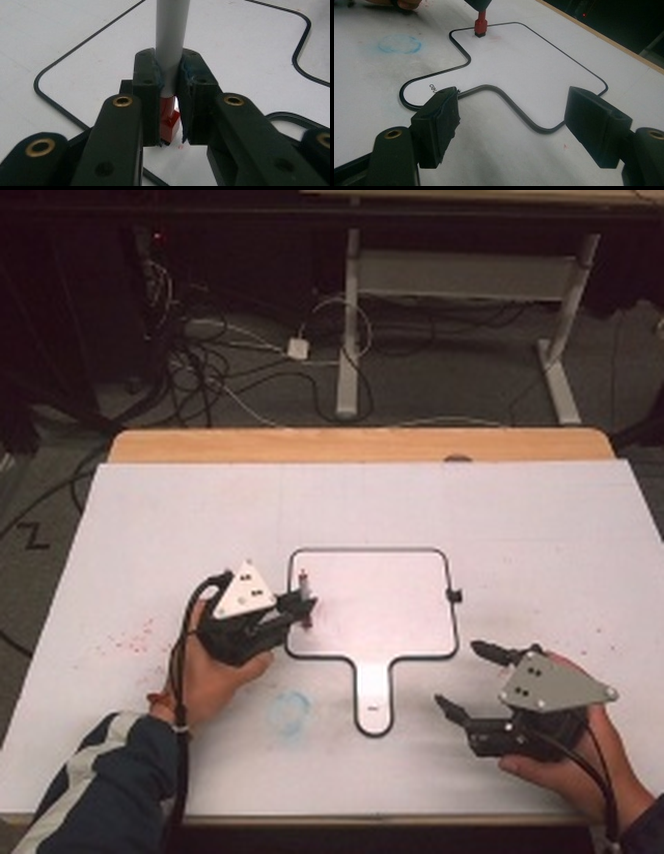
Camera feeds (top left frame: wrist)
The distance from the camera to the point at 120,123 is 65 mm.
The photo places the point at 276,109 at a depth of 151 mm.
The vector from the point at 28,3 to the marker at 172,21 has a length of 253 mm.
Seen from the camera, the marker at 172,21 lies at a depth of 85 mm.
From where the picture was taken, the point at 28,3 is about 257 mm away.
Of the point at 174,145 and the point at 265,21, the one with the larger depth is the point at 265,21.
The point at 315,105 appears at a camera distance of 152 mm.
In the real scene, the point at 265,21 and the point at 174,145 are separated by 154 mm, point to point.
